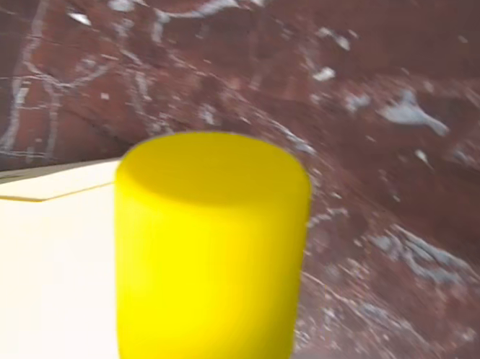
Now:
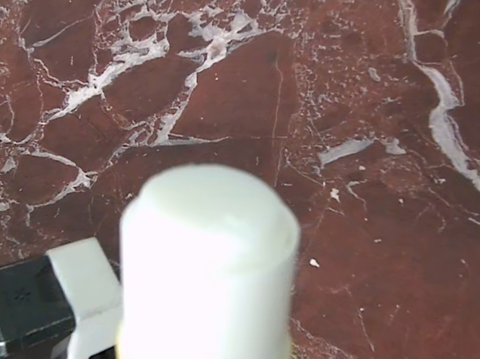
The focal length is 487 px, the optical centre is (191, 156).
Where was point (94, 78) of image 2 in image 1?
out of view
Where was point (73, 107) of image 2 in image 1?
out of view
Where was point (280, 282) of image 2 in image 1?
moved
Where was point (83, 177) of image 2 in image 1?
out of view
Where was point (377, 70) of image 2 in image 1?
out of view
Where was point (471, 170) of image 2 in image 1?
out of view
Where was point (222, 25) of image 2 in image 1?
out of view
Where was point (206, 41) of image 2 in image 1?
out of view
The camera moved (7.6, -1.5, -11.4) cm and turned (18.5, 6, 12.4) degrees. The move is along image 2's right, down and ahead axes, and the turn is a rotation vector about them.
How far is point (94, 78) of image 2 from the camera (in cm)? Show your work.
Same point in image 1: out of view, so can't triangulate
Depth ≈ 38.9 cm
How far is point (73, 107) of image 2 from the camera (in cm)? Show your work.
Same point in image 1: out of view, so can't triangulate
Depth ≈ 38.6 cm
